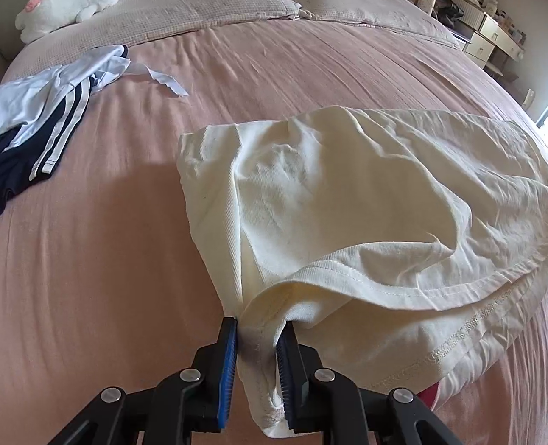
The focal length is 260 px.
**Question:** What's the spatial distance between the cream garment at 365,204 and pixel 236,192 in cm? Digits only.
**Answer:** 7.4

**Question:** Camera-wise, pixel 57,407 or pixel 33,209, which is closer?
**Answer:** pixel 57,407

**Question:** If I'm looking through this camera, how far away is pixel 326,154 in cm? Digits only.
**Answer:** 16.4

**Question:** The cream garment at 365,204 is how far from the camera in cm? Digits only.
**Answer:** 14.7

